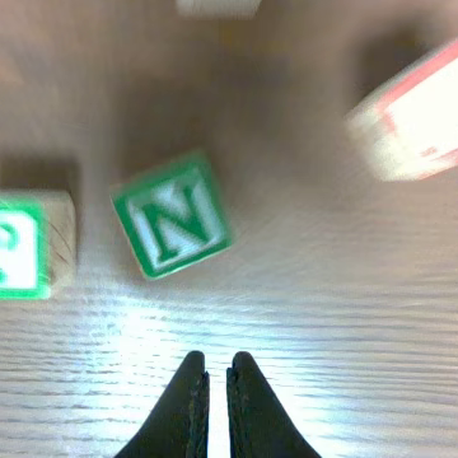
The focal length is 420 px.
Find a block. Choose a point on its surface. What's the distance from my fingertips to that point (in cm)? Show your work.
Where the fingertips would meet: at (209, 376), depth ~ 9.5 cm
Block: at (167, 204), depth ~ 12.1 cm
Ahead = object depth - fingertip depth = 12.1 - 9.5 = 2.6 cm
Right of the fingertips ~ -1.3 cm
Down from the fingertips ~ -4.1 cm
Distance = sqrt(ahead**2 + right**2 + down**2) = sqrt(2.6**2 + (-1.3)**2 + (-4.1)**2) = 5.0 cm
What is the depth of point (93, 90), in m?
0.147
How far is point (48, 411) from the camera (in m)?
0.160
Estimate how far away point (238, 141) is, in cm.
15.0
